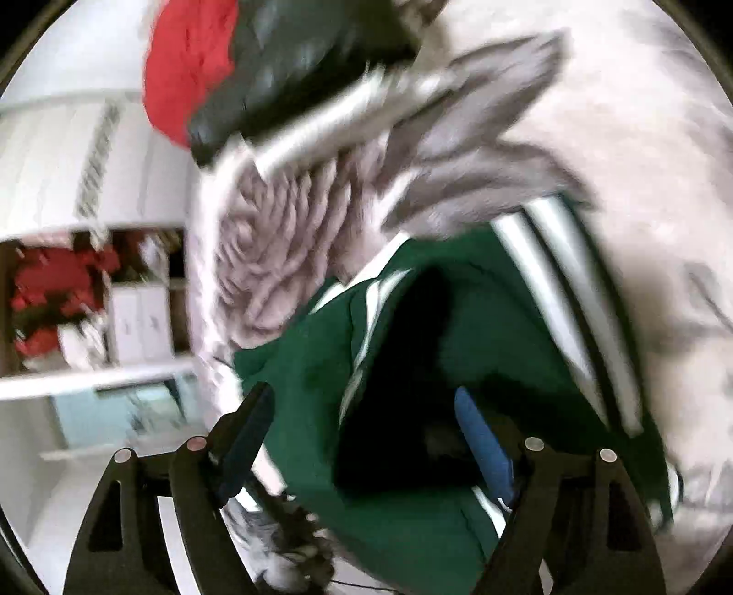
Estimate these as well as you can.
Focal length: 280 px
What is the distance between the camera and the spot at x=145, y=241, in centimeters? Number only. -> 117.4
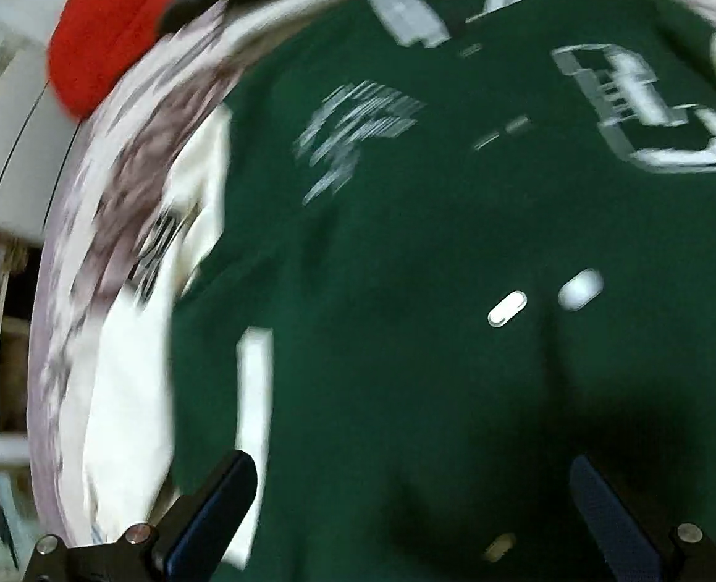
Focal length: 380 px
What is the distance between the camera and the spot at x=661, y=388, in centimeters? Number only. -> 12.5
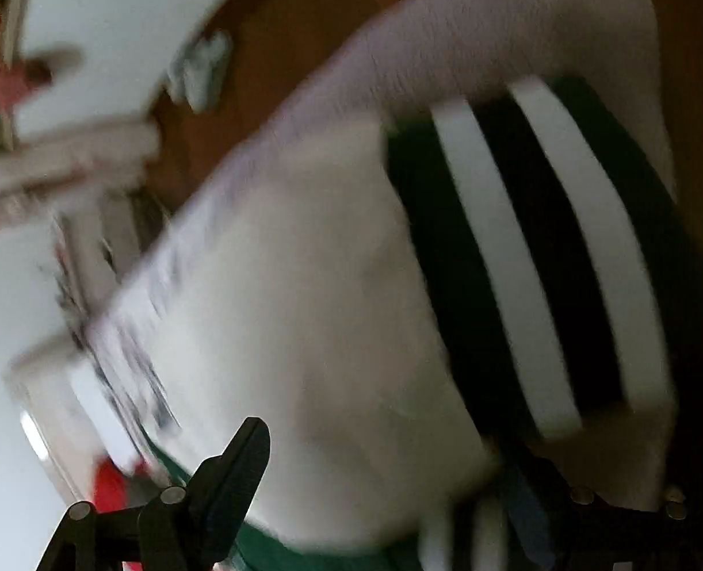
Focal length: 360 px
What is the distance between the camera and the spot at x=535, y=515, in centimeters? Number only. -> 5.9
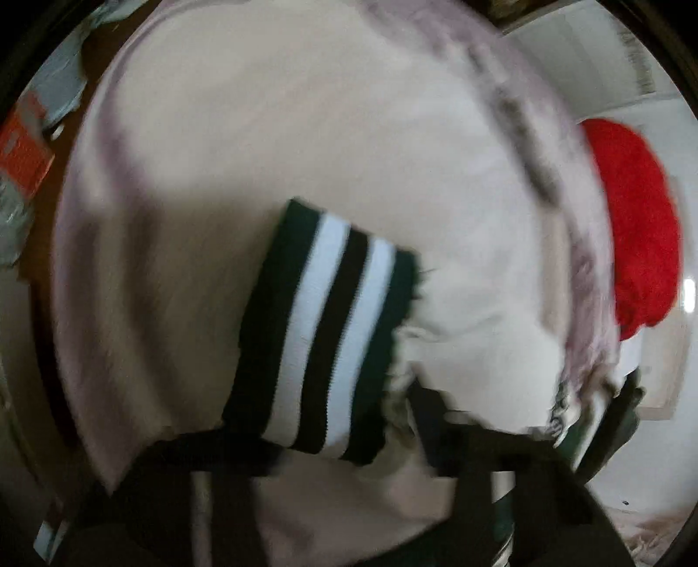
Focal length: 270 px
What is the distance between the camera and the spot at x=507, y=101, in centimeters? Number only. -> 20.9
